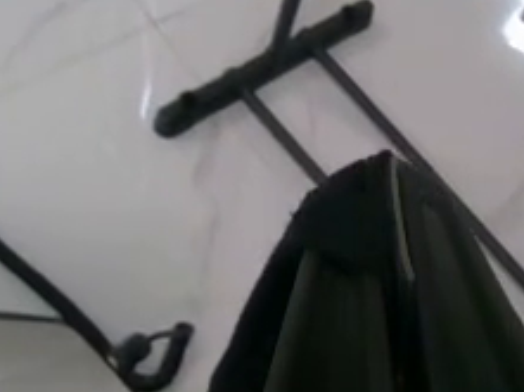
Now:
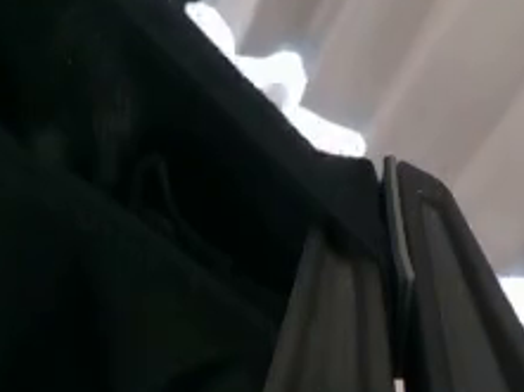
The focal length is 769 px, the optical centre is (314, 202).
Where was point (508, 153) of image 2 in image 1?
out of view
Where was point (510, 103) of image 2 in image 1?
out of view
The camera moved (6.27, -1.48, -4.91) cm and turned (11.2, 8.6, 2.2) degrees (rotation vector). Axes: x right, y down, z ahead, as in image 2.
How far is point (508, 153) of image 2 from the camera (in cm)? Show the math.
Same point in image 1: out of view, so can't triangulate
Depth by eye ~ 122.8 cm
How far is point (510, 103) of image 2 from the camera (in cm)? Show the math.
Same point in image 1: out of view, so can't triangulate
Depth by eye ~ 119.0 cm
